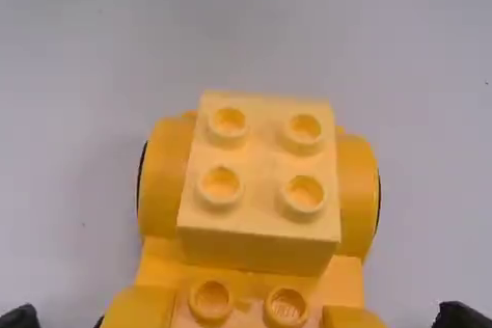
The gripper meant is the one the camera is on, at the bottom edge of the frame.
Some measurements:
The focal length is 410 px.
Measured left/right from the fingertips, the light yellow four-stud block sits 4 millimeters to the right.
In the gripper's forward direction, the gap from the tips to the light yellow four-stud block measures 9 millimeters.
In the camera picture, the vertical way to aim at the light yellow four-stud block is up.
